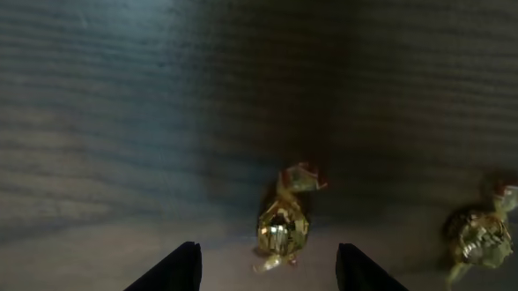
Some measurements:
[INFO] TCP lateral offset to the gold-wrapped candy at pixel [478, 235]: Right by 8 cm
